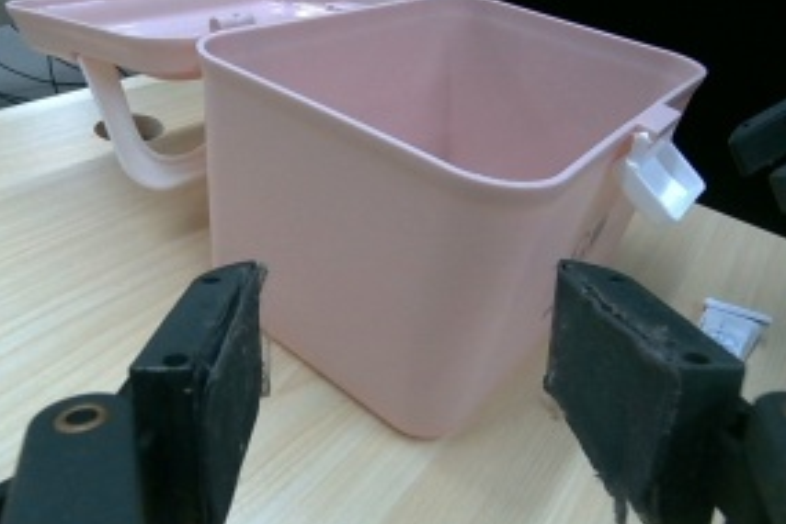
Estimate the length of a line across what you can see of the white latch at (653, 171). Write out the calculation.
Physical span: about 3.6 cm
Opposite edges: (632, 138), (681, 215)
Apparent span = sqrt((681 - 632)^2 + (215 - 138)^2) = 91 px
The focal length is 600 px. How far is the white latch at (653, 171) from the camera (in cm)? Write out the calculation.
Depth = focal length * physical span / apparent span = 600 * 3.6 / 91 = 23.7 cm
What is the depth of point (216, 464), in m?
0.074
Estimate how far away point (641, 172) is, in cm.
22.3
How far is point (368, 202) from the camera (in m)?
0.202
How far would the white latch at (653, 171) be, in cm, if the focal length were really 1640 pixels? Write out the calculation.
Depth = focal length * physical span / apparent span = 1640 * 3.6 / 91 = 64.9 cm
